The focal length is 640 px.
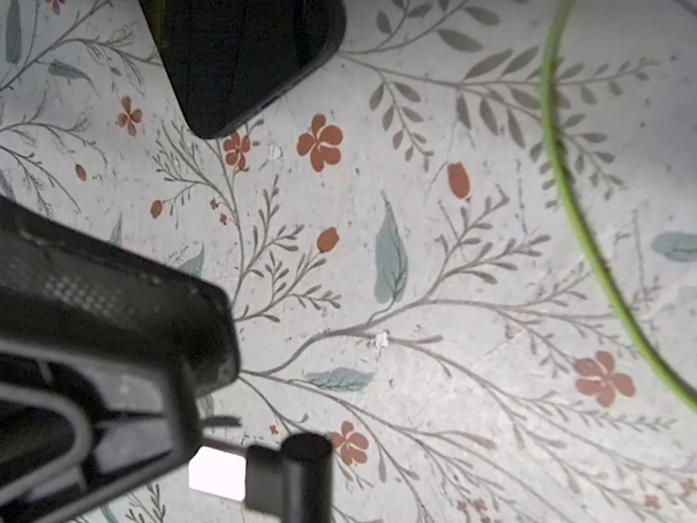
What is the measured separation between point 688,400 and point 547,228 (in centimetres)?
5.1

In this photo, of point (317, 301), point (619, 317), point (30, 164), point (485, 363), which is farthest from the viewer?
point (30, 164)

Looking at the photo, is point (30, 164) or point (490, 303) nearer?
point (490, 303)

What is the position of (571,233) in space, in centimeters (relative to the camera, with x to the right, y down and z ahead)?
(5.7, -0.7, 16.7)

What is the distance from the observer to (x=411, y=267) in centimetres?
19.4

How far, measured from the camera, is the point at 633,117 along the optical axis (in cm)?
15.5

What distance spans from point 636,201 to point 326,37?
0.312 ft

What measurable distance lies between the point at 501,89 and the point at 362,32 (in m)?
0.046

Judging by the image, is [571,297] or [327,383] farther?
[327,383]

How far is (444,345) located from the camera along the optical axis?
0.192 m

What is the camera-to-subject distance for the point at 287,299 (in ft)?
0.730

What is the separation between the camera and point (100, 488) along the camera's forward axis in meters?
0.078

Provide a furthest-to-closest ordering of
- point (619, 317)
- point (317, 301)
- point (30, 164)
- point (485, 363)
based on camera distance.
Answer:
point (30, 164) > point (317, 301) > point (485, 363) > point (619, 317)

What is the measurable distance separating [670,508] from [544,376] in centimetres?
4.3

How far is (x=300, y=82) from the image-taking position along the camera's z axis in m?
0.201

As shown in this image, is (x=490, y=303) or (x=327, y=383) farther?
(x=327, y=383)

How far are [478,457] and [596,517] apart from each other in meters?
0.035

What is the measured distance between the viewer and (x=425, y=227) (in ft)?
0.622

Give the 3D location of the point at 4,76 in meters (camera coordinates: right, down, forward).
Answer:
(-0.162, -0.081, 0.293)

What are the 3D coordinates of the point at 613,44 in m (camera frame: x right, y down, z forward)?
(0.062, -0.047, 0.155)

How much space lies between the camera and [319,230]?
0.690 ft

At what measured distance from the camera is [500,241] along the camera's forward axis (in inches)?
7.00

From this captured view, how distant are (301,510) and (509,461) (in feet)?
0.367
